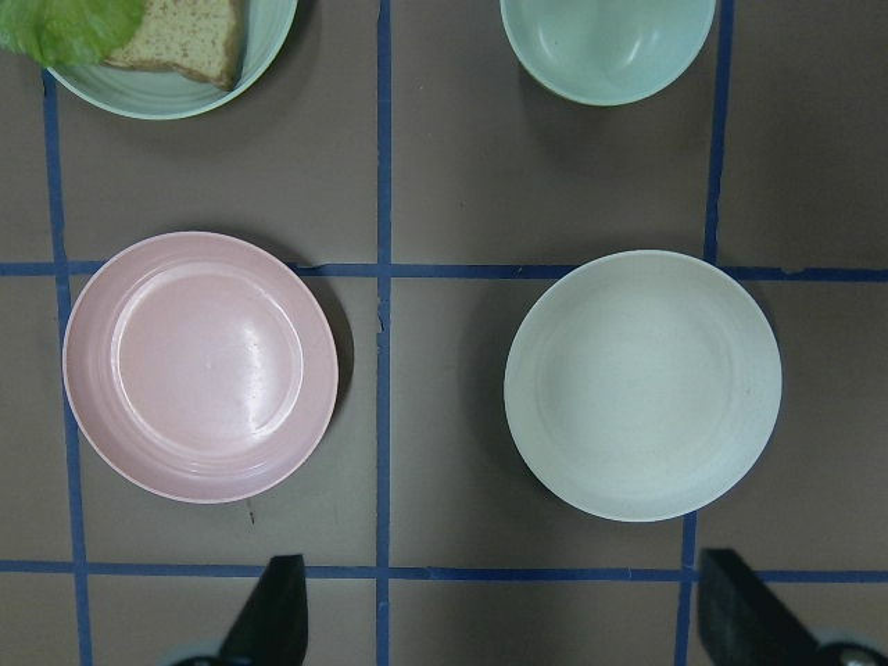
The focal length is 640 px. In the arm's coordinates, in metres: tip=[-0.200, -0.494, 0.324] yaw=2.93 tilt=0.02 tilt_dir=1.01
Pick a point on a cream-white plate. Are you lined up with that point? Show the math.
Cream-white plate: pixel (643, 368)
Where the gripper would land: (467, 354)
Offset right in the image ≈ 0.133 m
Offset up in the image ≈ -0.010 m
Image right, in the arm's axes = (cos(yaw), sin(yaw)) = (cos(2.93), sin(2.93)) = (-0.978, 0.210)
Image up, in the arm's axes = (-sin(yaw), cos(yaw)) = (-0.210, -0.978)
Move = offset right * image right + offset up * image up = 0.133 * (-0.978, 0.210) + (-0.010) * (-0.210, -0.978) = (-0.128, 0.038) m
New position = tip + move = (-0.200, -0.494) + (-0.128, 0.038) = (-0.328, -0.456) m
Distance to move = sqrt((-0.128)^2 + 0.038^2) = 0.134 m
Lined up (within 0.02 m)? 0.134 >= 0.02, so no
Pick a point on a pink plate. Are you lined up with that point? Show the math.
Pink plate: pixel (199, 357)
Where the gripper would land: (467, 354)
Offset right in the image ≈ -0.207 m
Offset up in the image ≈ 0.000 m
Image right, in the arm's axes = (cos(yaw), sin(yaw)) = (cos(2.93), sin(2.93)) = (-0.978, 0.210)
Image up, in the arm's axes = (-sin(yaw), cos(yaw)) = (-0.210, -0.978)
Move = offset right * image right + offset up * image up = -0.207 * (-0.978, 0.210) + 0.000 * (-0.210, -0.978) = (0.202, -0.043) m
New position = tip + move = (-0.200, -0.494) + (0.202, -0.043) = (0.002, -0.537) m
Distance to move = sqrt(0.202^2 + (-0.043)^2) = 0.207 m
Lined up (within 0.02 m)? 0.207 >= 0.02, so no
